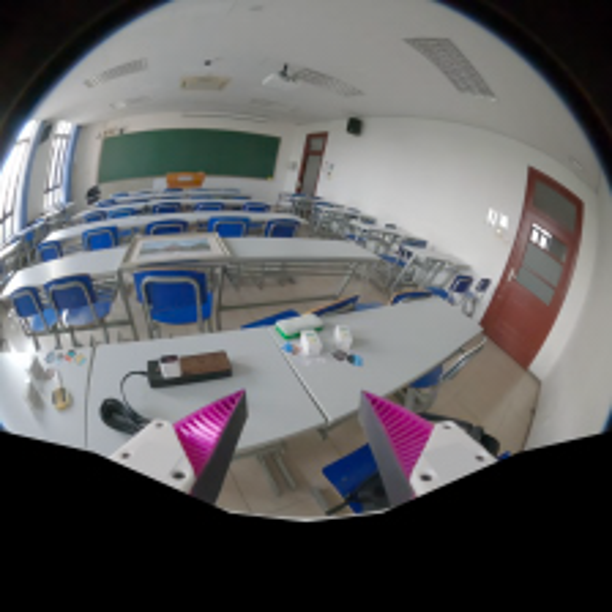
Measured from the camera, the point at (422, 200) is 355 centimetres away.
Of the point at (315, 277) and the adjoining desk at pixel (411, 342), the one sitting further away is the point at (315, 277).
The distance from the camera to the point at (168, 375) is 48 centimetres.
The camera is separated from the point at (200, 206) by 247 centimetres.
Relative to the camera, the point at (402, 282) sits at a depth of 372 centimetres.
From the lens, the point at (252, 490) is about 89 centimetres away.
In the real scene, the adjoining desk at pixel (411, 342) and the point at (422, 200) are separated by 368 centimetres, point to point.
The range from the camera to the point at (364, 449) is 81 centimetres.
